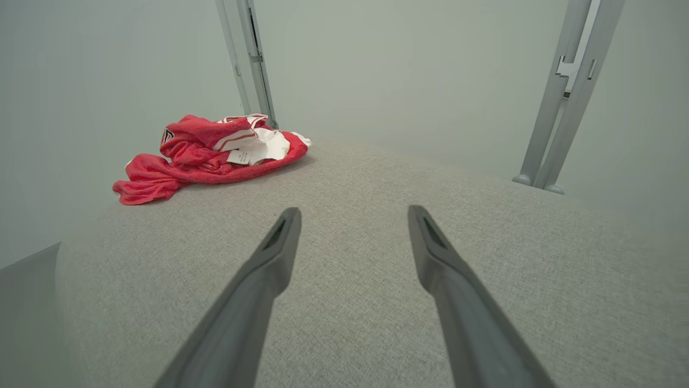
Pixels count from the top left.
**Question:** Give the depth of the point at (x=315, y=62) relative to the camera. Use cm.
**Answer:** The camera is 91.4 cm from the point at (x=315, y=62).

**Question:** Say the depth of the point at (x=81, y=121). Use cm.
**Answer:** 73.5 cm or so.

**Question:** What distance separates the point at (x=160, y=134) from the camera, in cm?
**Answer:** About 90.2 cm.

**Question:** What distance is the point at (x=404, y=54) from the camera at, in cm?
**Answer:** Roughly 70.3 cm.

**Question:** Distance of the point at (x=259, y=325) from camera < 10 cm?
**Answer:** Yes

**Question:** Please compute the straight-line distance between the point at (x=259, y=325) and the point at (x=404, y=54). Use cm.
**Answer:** I get 77.6 cm.

